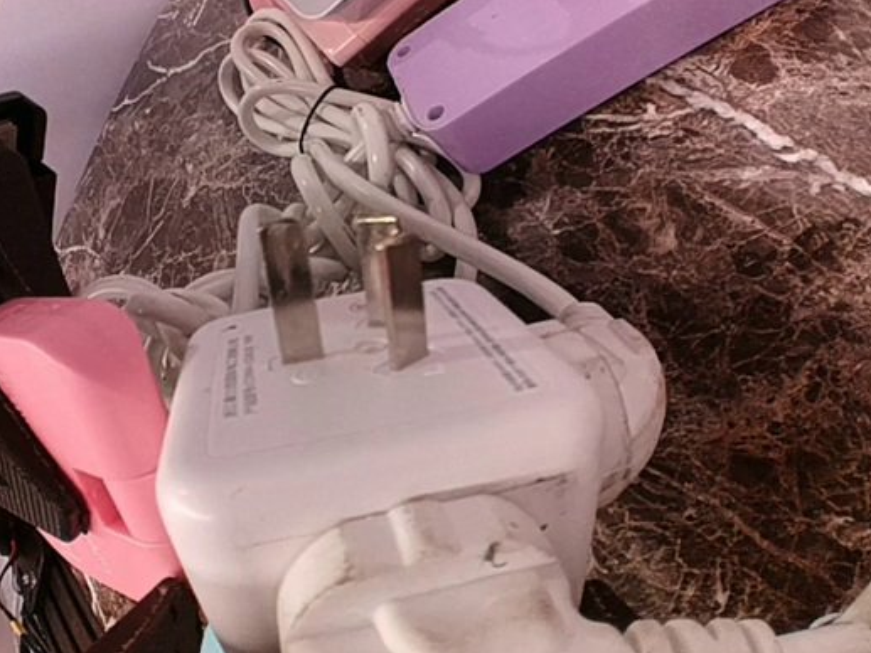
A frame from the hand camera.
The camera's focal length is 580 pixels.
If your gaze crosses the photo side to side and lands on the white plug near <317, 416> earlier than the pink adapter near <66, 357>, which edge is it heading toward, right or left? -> left
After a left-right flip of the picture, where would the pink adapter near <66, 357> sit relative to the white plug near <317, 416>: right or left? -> right
